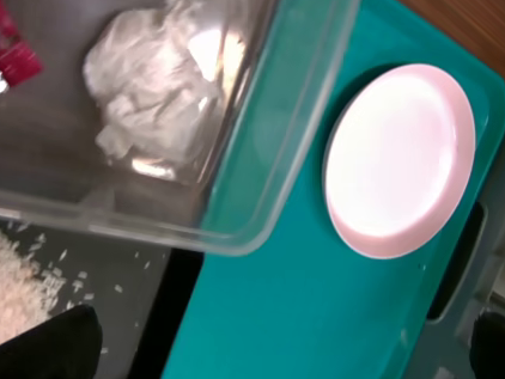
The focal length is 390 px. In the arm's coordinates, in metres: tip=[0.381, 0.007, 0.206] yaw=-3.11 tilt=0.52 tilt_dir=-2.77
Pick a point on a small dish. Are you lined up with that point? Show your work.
Small dish: pixel (401, 141)
Spot straight below the gripper: (145, 162)
Gap right in the image: about 0.239 m
Gap up in the image: about -0.005 m, ignoring height (the point only appears above the landing spot because of the viewpoint)
Image right, in the arm's axes = (cos(yaw), sin(yaw)) = (cos(-3.11), sin(-3.11)) = (-1.000, -0.032)
Image up, in the arm's axes = (-sin(yaw), cos(yaw)) = (0.032, -1.000)
Move = gap right * image right + gap up * image up = 0.239 * (-1.000, -0.032) + (-0.005) * (0.032, -1.000) = (-0.239, -0.003) m
Goal = tip + move = (0.381, 0.007) + (-0.239, -0.003) = (0.142, 0.004) m
Distance to move = sqrt((-0.239)^2 + (-0.003)^2) = 0.239 m
Lined up (within 0.02 m)? 0.239 >= 0.02, so no
